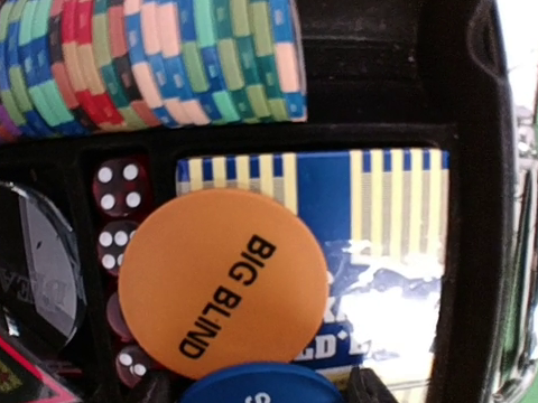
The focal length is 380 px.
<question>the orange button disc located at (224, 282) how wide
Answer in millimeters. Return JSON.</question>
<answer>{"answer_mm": 47}</answer>
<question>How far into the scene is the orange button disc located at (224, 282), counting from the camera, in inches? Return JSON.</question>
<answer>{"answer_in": 3.2}</answer>
